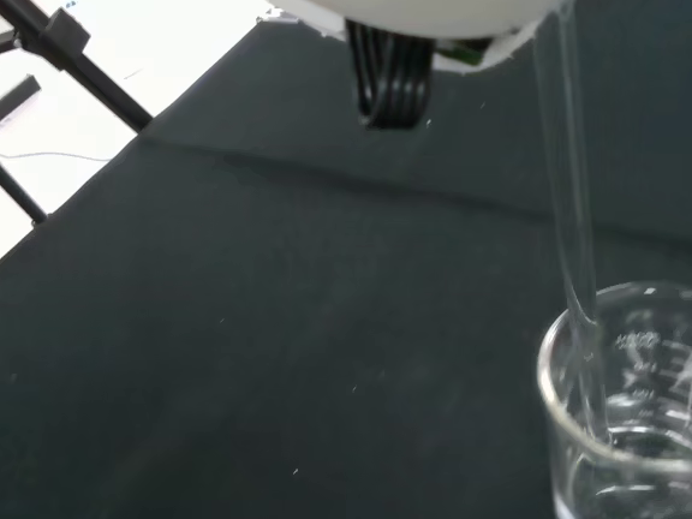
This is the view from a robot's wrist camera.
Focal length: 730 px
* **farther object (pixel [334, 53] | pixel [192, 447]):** pixel [334, 53]
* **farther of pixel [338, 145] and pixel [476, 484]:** pixel [338, 145]
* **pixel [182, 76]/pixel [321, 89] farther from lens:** pixel [182, 76]
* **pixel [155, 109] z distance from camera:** 82.9 in
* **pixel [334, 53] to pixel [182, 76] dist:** 68.2 in
